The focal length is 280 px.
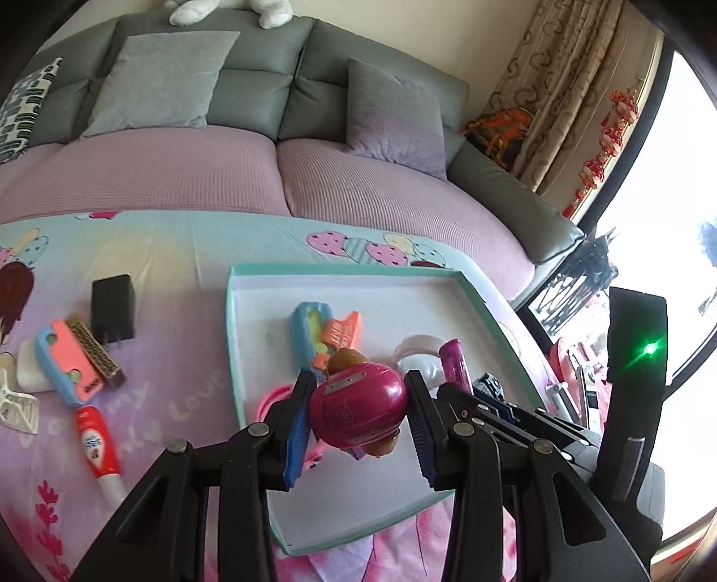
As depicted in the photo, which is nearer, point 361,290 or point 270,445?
point 270,445

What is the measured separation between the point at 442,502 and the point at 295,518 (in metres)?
0.119

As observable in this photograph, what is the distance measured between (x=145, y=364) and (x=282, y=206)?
1.185 ft

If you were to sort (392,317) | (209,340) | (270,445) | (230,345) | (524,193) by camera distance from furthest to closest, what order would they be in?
(524,193), (392,317), (209,340), (230,345), (270,445)

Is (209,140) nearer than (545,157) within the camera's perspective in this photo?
Yes

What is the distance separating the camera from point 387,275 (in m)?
0.314

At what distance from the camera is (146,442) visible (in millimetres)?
132

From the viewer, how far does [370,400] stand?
0.095 meters

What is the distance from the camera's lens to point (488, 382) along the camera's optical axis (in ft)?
0.806

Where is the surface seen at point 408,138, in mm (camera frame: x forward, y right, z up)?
(755, 164, 549)

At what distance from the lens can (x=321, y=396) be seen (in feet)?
0.327

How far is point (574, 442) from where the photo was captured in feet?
0.373

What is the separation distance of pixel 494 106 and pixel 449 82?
51.5 cm

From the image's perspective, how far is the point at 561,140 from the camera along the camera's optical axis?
0.804 m

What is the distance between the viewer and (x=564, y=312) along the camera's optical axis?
4.567 ft

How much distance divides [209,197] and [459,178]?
99.1 cm

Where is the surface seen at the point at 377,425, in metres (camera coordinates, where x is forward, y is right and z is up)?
(0.096, 0.007, -0.044)

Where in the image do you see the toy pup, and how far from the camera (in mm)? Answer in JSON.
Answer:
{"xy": [359, 410], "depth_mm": 94}
